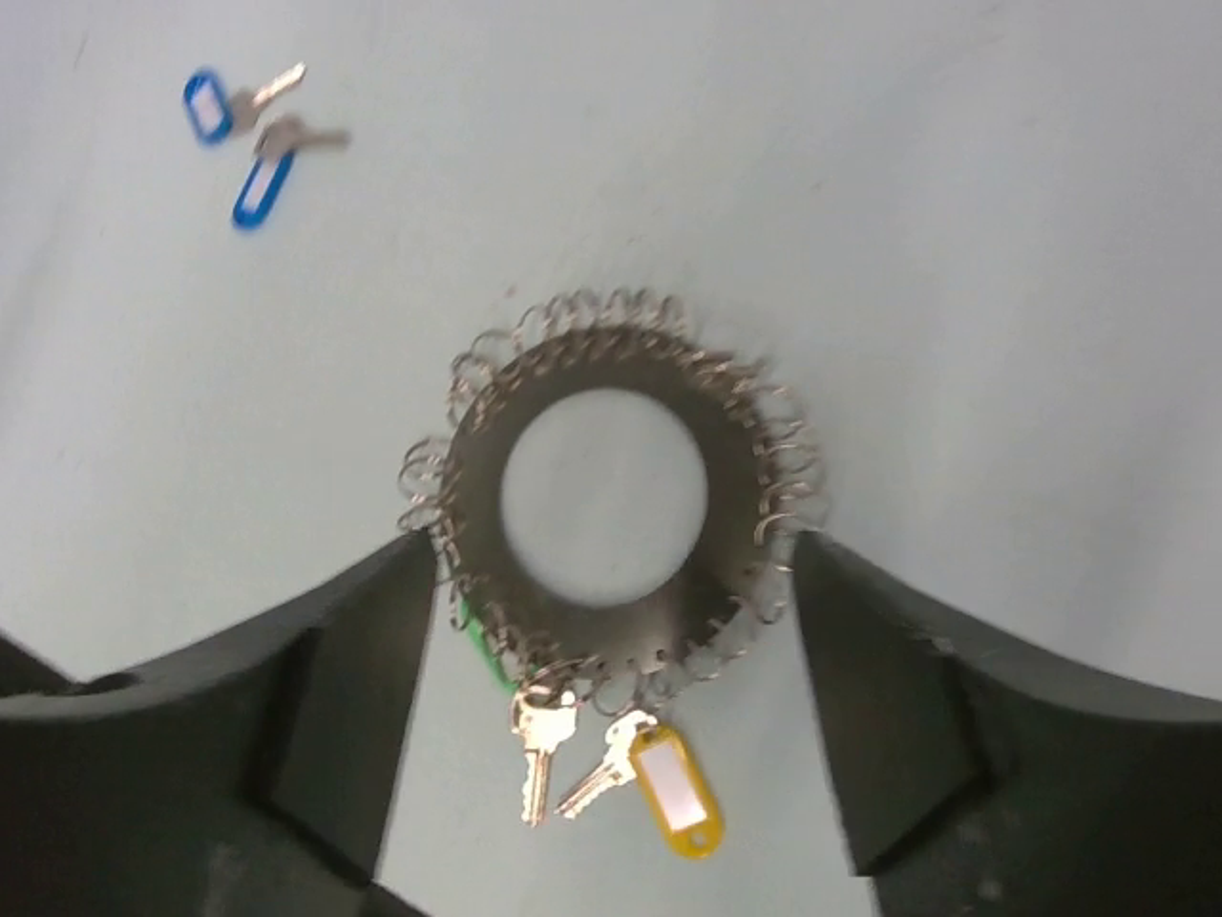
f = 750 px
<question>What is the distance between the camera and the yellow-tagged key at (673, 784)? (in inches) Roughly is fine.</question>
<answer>The yellow-tagged key at (673, 784) sits about 11 in away.</answer>
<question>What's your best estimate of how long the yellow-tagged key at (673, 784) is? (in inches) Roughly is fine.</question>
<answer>2 in end to end.</answer>
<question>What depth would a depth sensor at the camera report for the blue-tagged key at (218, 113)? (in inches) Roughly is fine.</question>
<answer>The blue-tagged key at (218, 113) sits about 15 in away.</answer>
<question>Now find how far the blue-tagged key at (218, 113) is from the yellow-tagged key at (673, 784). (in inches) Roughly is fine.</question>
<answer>I'd say 16 in.</answer>
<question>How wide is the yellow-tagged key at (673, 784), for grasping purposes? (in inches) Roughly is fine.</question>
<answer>Something like 1 in.</answer>
